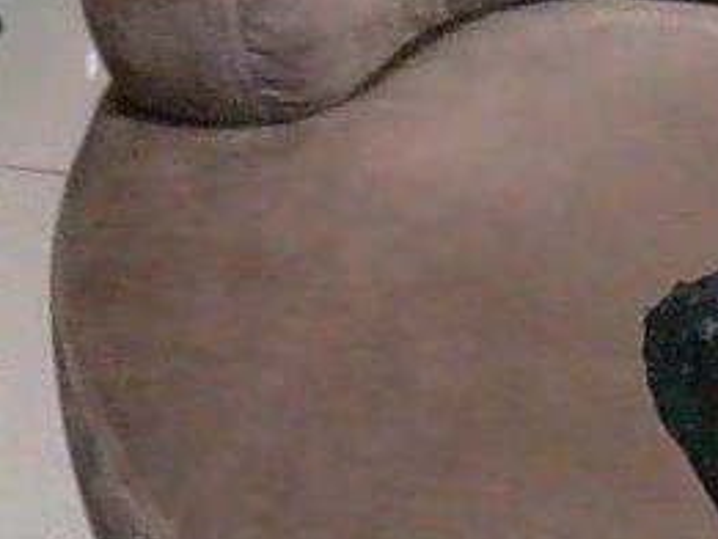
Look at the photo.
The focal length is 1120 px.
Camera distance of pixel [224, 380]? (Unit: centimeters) 45.6
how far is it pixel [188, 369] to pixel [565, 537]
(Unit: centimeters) 16.2
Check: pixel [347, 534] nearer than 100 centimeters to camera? Yes.
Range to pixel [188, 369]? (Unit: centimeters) 46.1
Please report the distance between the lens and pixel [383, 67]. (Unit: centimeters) 60.9
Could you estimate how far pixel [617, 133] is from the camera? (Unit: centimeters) 56.6
